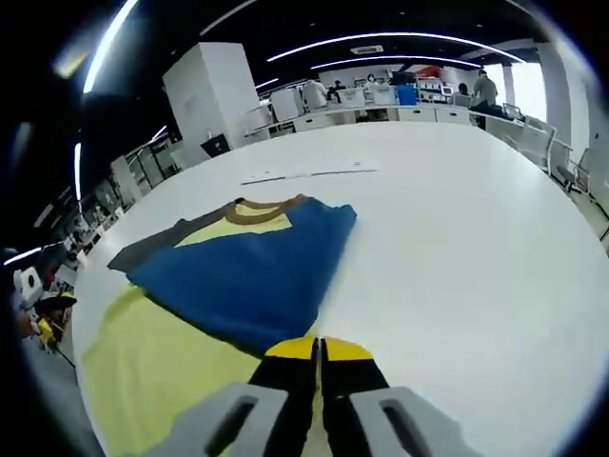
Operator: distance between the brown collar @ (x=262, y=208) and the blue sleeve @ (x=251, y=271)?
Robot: roughly 5.3 in
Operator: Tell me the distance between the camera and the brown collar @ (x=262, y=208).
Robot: Looks like 11.1 in.
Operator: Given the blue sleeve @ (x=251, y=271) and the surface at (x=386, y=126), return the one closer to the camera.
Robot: I'd say the blue sleeve @ (x=251, y=271).
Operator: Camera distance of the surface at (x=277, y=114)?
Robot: Around 80.5 in.
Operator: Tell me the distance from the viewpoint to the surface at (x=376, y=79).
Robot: It's 163.7 in away.
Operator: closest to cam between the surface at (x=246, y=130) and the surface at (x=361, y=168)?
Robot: The surface at (x=361, y=168) is nearer the lens.
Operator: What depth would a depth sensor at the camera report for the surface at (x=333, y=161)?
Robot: It's roughly 15.4 in from the lens.
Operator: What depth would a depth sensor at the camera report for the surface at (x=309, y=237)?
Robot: 7.7 in or so.
